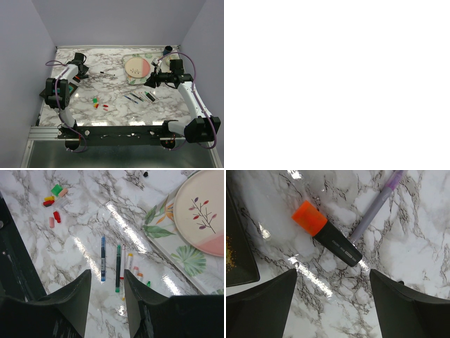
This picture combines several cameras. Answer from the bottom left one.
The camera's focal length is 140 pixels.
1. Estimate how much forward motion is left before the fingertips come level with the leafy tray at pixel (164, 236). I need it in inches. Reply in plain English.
Depth-wise, along the approach, the leafy tray at pixel (164, 236) lies in front of the fingers by 6.2 inches.
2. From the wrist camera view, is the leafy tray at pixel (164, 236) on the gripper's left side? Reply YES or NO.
NO.
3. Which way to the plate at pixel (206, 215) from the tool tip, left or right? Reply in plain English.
From the hand's current position, the plate at pixel (206, 215) is to the right.
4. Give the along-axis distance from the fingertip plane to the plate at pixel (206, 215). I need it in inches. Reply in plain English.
Projected onto the approach axis, the distance from the fingertips to the plate at pixel (206, 215) comes to 6.8 inches.
